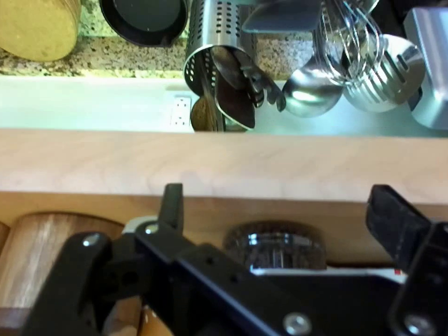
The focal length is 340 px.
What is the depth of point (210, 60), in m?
0.518
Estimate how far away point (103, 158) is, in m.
0.188
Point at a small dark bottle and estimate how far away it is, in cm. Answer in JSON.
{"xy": [274, 245], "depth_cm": 20.1}
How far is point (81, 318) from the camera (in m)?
0.079
